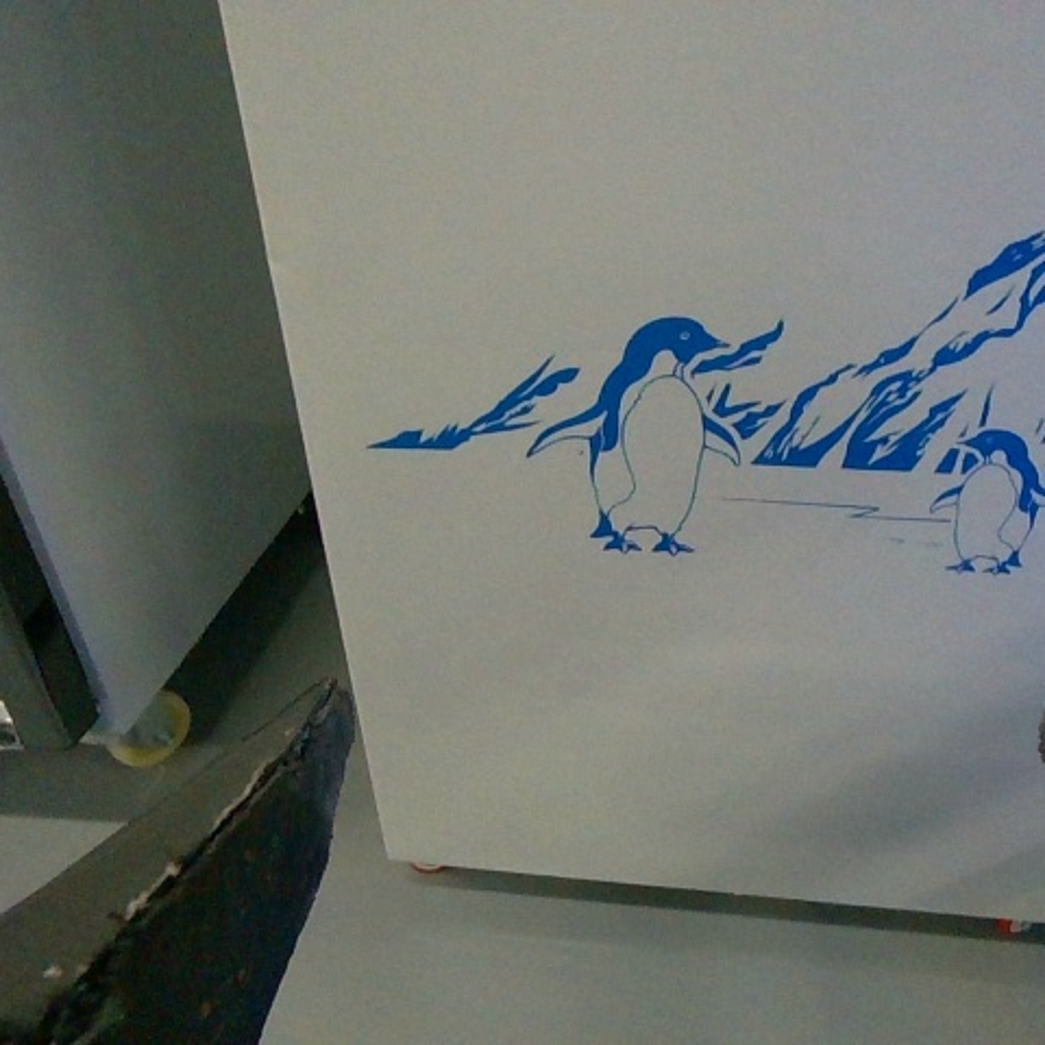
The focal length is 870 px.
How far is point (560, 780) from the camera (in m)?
0.561
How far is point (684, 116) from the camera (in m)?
0.343
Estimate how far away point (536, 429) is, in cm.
42.6
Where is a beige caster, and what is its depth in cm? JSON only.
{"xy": [149, 734], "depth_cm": 73.9}
